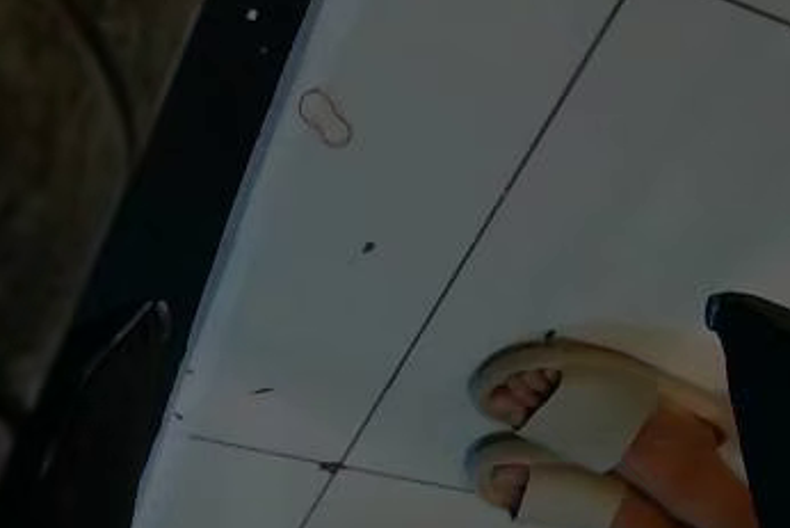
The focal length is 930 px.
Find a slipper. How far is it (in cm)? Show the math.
Position in the image: (606, 394)
Edges: (579, 462), (623, 354)
Size in the image = sqrt((623 - 579)**2 + (462 - 354)**2) = 117 px
True size ~ 10.5 cm
Distance = focal length * true size / size in the image = 930 * 10.5 / 117 = 83.5 cm
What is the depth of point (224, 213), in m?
0.698
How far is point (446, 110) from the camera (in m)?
0.629
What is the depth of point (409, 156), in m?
0.653
